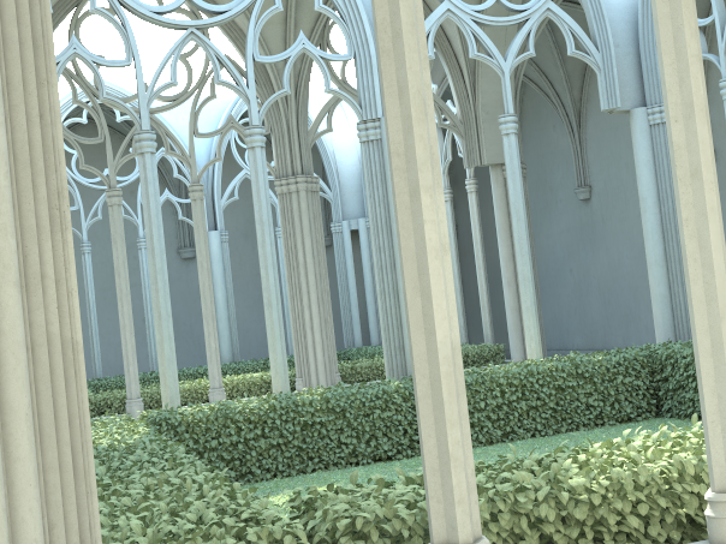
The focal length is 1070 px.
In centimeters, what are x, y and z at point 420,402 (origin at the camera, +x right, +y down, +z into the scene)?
(22, 50, 410)

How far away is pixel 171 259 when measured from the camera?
96.6ft

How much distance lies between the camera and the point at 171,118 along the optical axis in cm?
2653

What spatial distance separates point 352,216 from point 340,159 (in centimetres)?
151

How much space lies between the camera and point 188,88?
17.1 meters

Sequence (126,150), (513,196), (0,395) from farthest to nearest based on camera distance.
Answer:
(126,150) > (513,196) > (0,395)

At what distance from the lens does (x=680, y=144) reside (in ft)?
14.8

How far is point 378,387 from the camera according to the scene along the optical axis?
1216 cm

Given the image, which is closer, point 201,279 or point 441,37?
point 201,279

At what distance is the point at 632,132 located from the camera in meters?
14.3

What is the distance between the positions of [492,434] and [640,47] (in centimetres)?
575

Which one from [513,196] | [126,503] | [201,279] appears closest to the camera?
[126,503]

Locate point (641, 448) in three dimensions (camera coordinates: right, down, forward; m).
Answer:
(1.44, 0.91, 5.47)

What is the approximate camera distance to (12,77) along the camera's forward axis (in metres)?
3.63

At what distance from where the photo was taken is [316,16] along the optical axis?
1714cm

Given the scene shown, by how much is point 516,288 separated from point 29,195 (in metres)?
15.3

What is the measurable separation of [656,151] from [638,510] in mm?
10160

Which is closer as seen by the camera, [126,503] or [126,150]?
[126,503]

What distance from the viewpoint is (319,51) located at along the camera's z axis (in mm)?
12917

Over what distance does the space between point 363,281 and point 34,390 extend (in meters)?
23.3

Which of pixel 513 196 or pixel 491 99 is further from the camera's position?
pixel 491 99

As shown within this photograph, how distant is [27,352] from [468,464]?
169cm

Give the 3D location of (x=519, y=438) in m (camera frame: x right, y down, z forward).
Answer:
(1.81, 1.93, 12.29)
